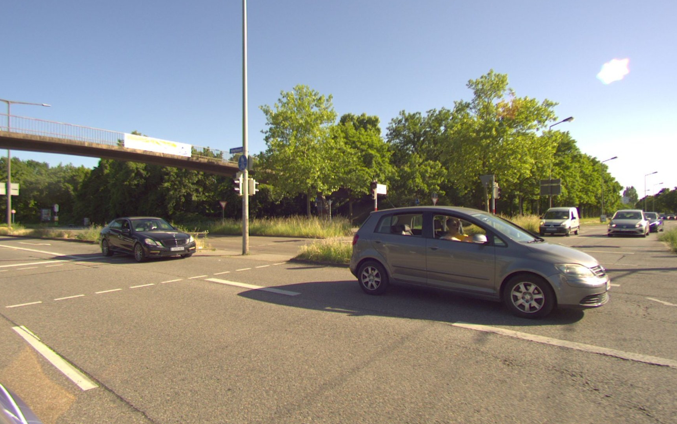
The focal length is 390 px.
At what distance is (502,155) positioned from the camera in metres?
27.5

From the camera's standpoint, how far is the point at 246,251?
16.8 meters

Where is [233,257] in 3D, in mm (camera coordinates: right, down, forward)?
(-3897, 1630, 14416)

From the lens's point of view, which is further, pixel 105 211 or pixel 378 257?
pixel 105 211

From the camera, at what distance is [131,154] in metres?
26.1

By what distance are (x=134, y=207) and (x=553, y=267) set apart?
198 feet

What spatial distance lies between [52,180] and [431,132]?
227 ft

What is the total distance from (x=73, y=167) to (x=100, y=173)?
49.6 ft

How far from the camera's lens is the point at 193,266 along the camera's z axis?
11.6 meters

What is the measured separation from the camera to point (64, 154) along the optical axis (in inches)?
948

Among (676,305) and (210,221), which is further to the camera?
(210,221)

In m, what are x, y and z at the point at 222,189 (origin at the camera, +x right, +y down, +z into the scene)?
(-13.69, -2.53, 45.54)

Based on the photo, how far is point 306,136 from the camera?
28.5 m

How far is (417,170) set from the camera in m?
43.6

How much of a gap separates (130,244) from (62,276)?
10.2ft

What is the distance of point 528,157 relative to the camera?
27945 mm

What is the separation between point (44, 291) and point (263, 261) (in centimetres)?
591

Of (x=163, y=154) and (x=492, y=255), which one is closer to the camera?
(x=492, y=255)

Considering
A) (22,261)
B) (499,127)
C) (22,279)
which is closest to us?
(22,279)

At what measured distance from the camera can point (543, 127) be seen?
2799cm

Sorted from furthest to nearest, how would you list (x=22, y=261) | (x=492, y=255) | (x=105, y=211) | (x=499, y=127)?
(x=105, y=211) > (x=499, y=127) > (x=22, y=261) > (x=492, y=255)

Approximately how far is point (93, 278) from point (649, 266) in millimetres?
14490

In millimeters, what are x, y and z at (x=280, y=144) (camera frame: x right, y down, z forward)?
(-4181, -4738, 28078)
